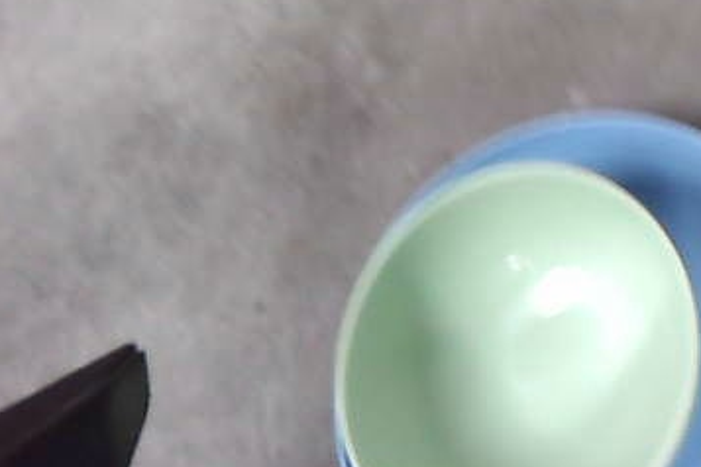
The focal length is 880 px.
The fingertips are 0.22 m off the work surface.
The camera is 0.33 m above the work surface.
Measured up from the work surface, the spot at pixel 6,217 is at 0.00 m.
